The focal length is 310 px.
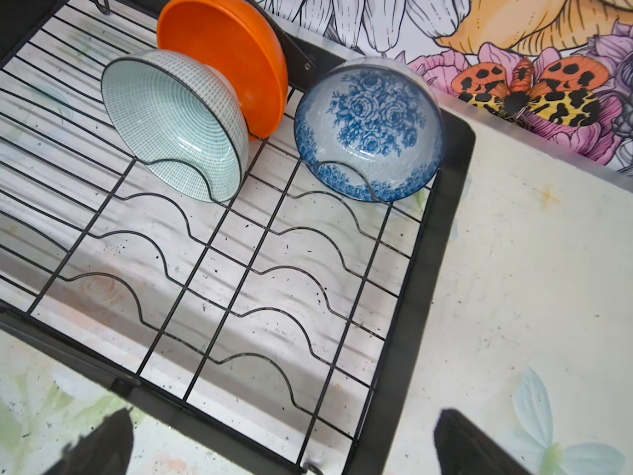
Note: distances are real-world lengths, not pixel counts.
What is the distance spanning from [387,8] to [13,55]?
367 mm

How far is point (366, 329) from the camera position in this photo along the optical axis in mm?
249

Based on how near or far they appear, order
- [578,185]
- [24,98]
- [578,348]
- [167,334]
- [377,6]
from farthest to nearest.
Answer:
[578,185] → [377,6] → [578,348] → [24,98] → [167,334]

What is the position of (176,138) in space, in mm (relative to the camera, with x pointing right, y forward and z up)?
(-122, 258, 79)

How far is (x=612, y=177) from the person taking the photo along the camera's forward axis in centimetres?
41.7

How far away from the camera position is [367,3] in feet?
1.159

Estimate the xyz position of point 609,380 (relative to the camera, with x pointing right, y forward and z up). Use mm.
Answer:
(266, 308, -123)

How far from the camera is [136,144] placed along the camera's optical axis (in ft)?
0.799

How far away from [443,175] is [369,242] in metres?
0.093

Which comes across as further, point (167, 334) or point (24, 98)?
point (24, 98)

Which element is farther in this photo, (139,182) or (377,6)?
(377,6)

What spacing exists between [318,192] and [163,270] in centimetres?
14.6

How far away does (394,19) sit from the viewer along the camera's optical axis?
358mm

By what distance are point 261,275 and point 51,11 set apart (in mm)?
315

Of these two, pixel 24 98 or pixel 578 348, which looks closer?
pixel 24 98

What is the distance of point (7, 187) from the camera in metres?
0.241

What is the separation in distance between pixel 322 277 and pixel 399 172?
4.39 inches

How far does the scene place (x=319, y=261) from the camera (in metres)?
0.267

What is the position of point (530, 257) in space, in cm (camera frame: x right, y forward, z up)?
(21.1, 33.3, -2.0)

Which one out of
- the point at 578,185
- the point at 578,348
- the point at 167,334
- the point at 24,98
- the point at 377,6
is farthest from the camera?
the point at 578,185

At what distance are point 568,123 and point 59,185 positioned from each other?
1.767ft

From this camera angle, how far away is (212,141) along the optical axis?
266 mm

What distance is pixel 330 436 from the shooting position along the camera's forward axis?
9.21 inches
